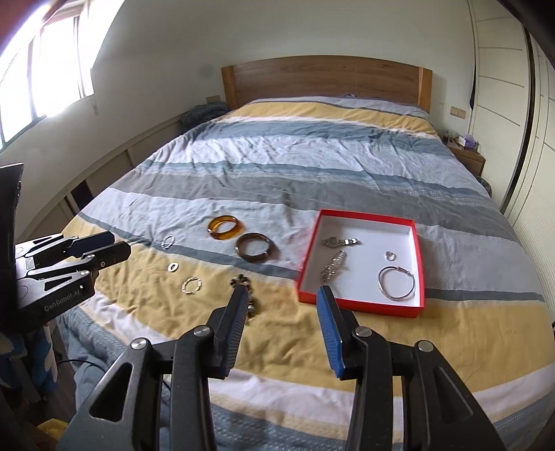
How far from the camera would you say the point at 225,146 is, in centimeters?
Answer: about 93.5 centimeters
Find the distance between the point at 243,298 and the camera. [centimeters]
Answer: about 10.8 centimeters
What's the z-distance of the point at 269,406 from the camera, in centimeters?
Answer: about 20.7 centimeters
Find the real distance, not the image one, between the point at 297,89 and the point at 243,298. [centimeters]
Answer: about 190.6 centimeters
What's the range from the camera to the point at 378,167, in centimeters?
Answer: about 66.6 centimeters
